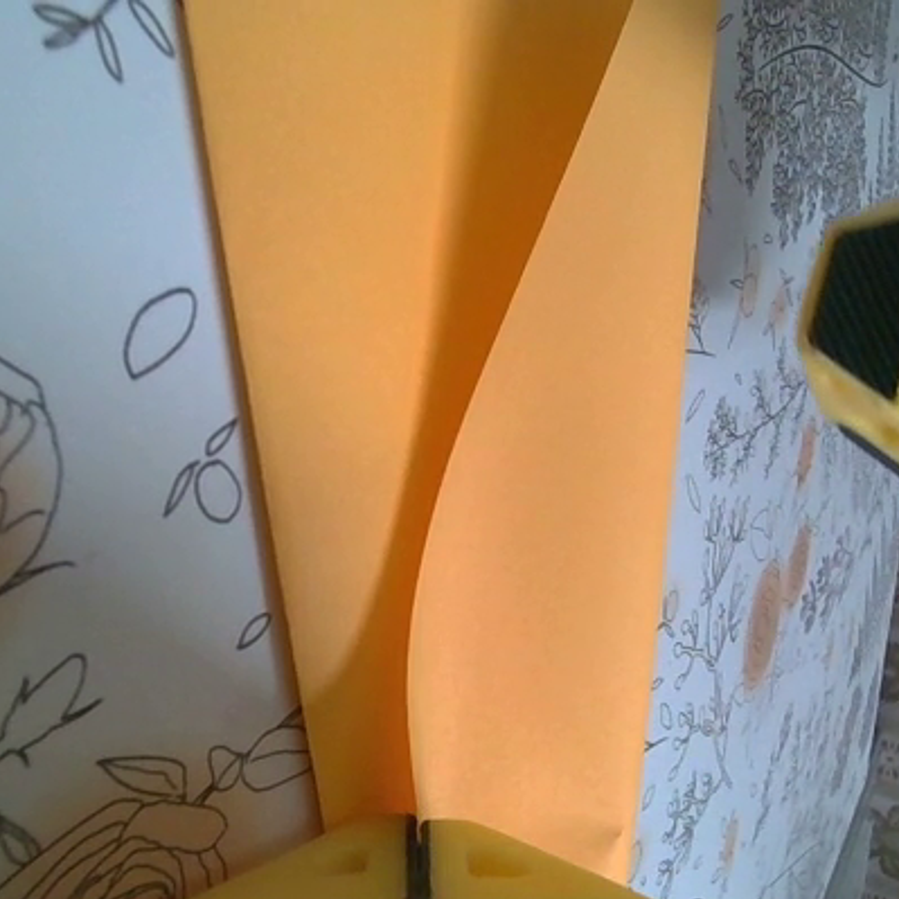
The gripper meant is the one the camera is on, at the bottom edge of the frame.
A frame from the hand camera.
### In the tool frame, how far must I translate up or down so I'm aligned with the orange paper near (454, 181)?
It's 6.6 centimeters up in the gripper's frame.

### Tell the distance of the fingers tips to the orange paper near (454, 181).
7.1 centimeters from the fingertips.

